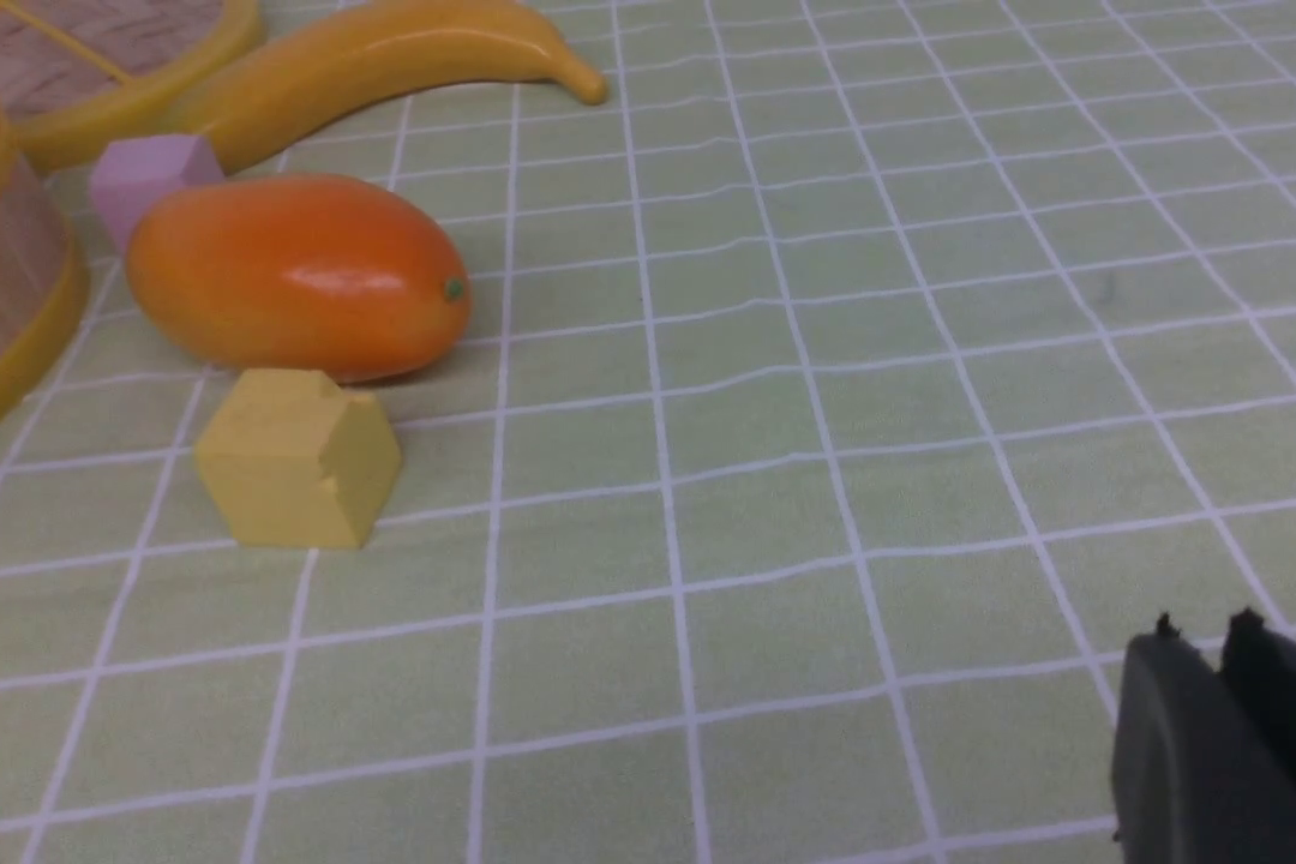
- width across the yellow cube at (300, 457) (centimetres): 5.3
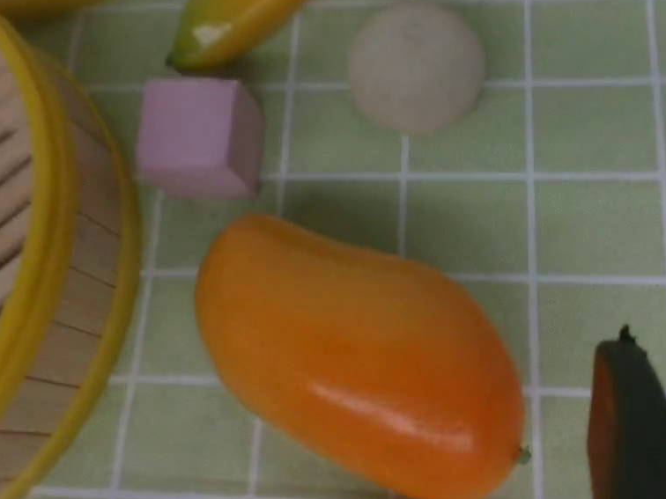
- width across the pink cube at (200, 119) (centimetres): 4.7
